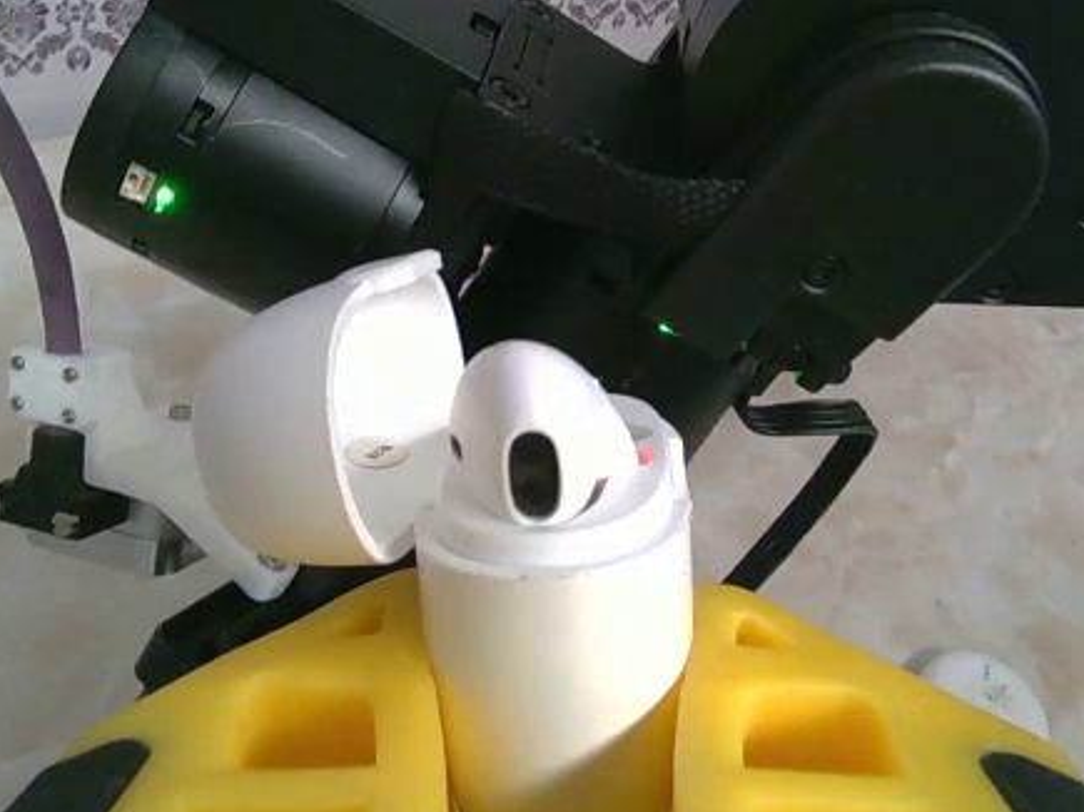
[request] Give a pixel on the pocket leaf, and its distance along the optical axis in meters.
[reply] not in the image
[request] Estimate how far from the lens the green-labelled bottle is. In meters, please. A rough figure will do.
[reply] not in frame
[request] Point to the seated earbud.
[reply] 537,439
